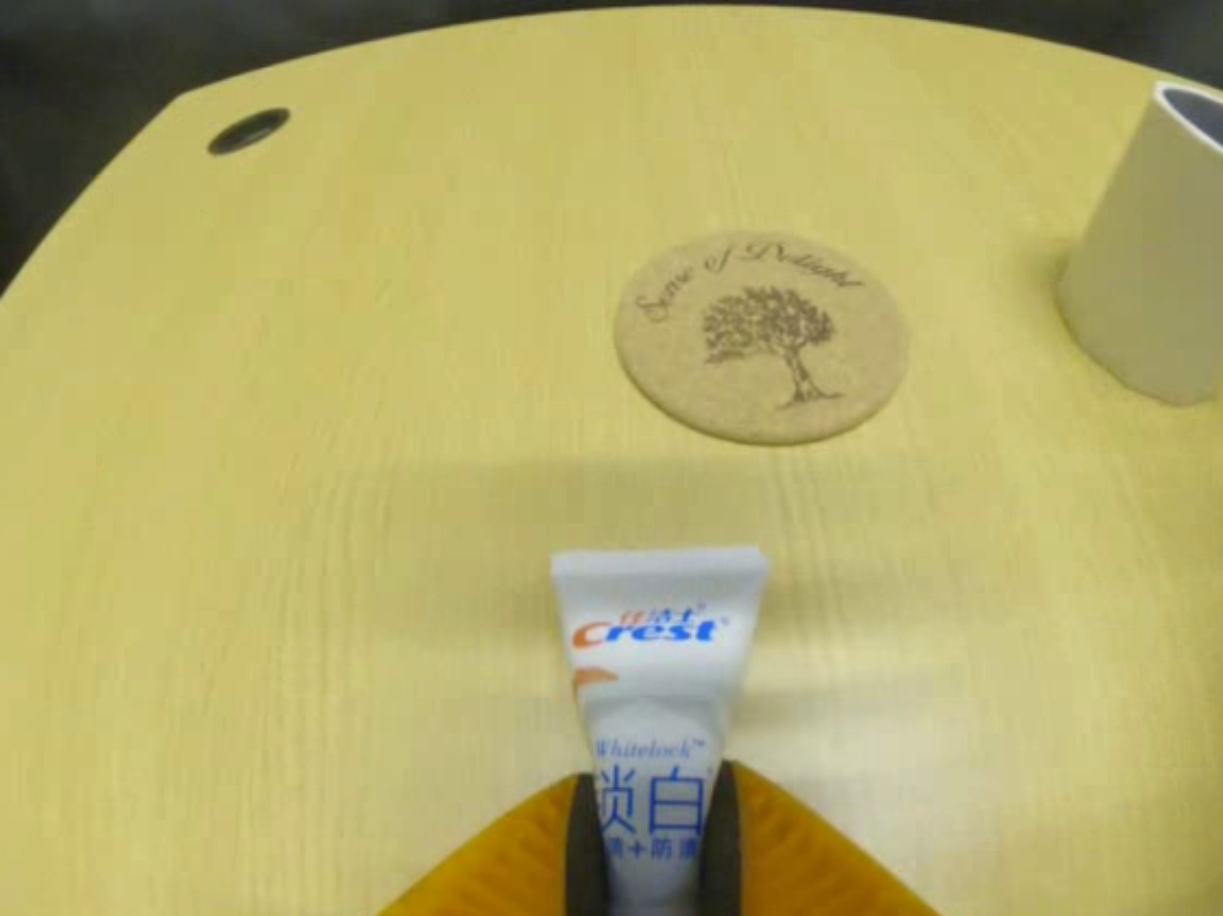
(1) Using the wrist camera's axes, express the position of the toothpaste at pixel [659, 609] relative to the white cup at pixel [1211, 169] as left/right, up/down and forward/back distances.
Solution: 15.4 centimeters to the left, 12.8 centimeters down, 0.9 centimeters forward
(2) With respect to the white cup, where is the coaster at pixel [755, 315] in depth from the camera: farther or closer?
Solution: farther
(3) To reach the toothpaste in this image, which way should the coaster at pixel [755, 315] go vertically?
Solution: down
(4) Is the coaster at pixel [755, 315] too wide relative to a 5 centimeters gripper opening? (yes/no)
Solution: yes
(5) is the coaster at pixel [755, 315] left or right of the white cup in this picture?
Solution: left
